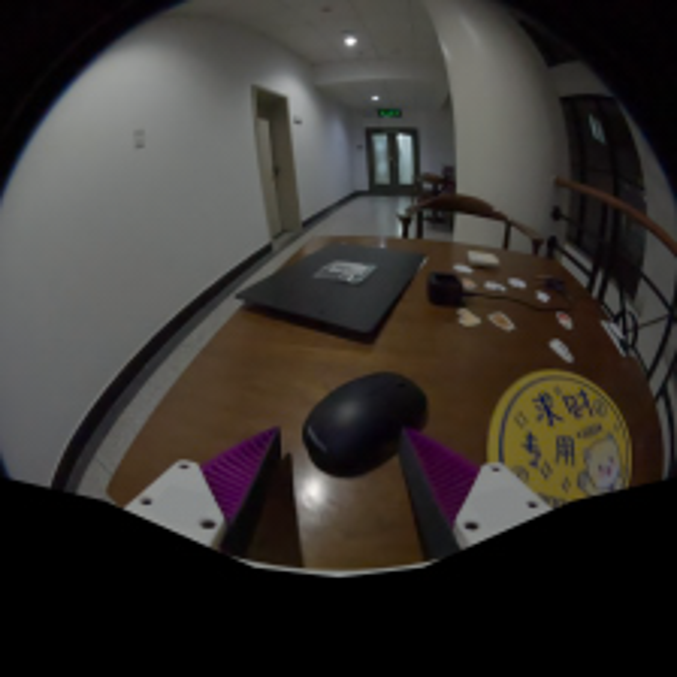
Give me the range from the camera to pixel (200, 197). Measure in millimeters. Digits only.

1718

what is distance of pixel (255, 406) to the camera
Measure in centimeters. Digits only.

24.0

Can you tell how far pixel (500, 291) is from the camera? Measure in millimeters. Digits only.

388

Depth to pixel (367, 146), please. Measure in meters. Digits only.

5.409

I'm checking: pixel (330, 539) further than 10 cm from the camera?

Yes

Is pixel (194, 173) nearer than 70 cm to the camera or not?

No

